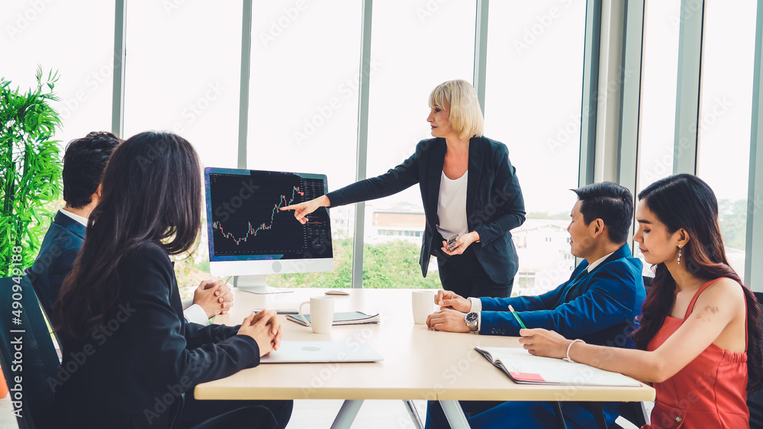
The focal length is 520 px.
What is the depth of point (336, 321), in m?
1.598
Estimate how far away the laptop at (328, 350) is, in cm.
119.0
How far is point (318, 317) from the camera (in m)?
1.423
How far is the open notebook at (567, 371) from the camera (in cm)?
111.7
